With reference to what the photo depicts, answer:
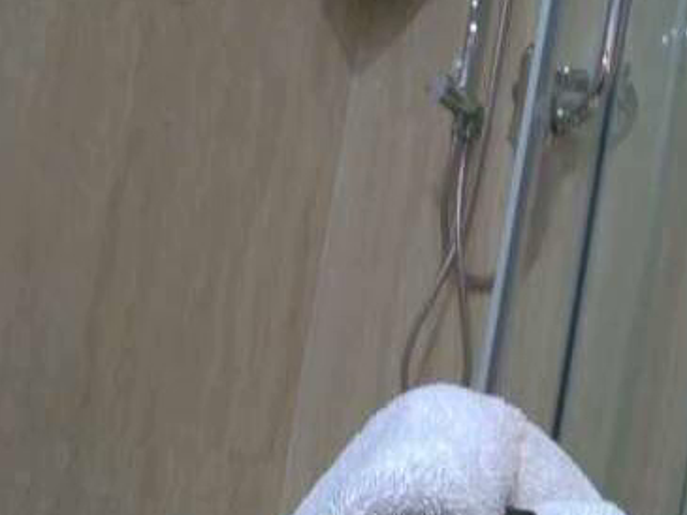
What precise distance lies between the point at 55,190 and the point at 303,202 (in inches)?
19.23

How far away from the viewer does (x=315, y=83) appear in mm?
1421

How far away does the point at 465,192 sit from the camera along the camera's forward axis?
1.16 metres

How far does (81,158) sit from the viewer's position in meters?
1.14

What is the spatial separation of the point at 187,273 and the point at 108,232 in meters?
0.15

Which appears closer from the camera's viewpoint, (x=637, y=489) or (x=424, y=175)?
(x=637, y=489)

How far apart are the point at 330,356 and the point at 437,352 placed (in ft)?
0.99

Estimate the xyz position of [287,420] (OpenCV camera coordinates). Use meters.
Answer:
(-0.122, 0.277, 1.414)

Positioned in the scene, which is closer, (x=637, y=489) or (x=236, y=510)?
(x=637, y=489)

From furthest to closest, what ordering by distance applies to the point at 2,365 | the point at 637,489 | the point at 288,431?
the point at 288,431, the point at 2,365, the point at 637,489

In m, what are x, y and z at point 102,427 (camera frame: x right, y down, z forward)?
(-0.423, 0.231, 1.167)

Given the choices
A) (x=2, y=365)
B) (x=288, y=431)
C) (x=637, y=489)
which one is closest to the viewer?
(x=637, y=489)

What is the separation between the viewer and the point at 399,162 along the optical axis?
52.35 inches

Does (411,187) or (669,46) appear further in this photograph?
(411,187)

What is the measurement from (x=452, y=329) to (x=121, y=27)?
705 millimetres

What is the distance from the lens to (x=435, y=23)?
1.32 m

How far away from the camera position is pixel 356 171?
1423 millimetres

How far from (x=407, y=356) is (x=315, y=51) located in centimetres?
55.6

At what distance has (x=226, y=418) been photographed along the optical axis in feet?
4.35

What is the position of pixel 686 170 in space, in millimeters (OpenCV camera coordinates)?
(518, -102, 871)

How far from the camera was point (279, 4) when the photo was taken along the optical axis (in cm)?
135.1

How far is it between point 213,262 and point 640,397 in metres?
0.83

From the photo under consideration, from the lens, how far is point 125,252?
1.19 meters
